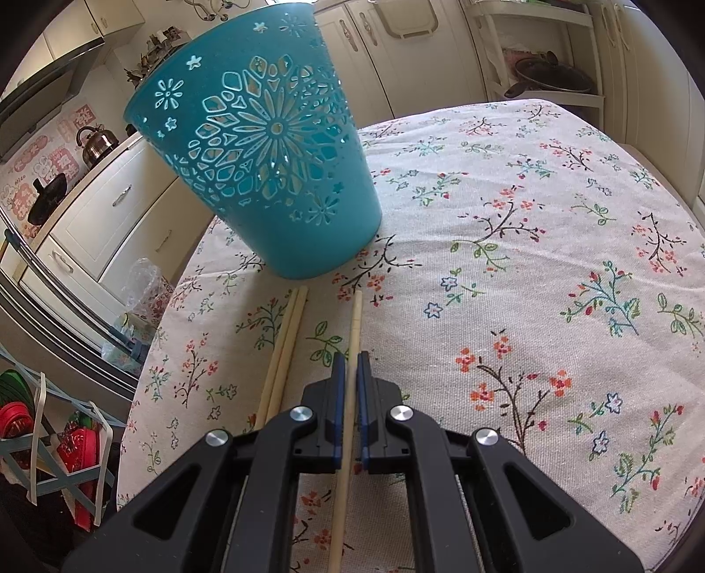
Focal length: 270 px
> From the camera, how far is the spot at column 271, row 486?
49 mm
> Which is the more distant of the spot at column 290, row 400 and the spot at column 374, row 386?
the spot at column 290, row 400
> the depth at the spot at column 228, row 191?
126 mm
> what depth is the spot at column 469, row 417 at
98 mm
> Which one's nearer, the spot at column 310, row 100 or the spot at column 127, row 251?
the spot at column 310, row 100
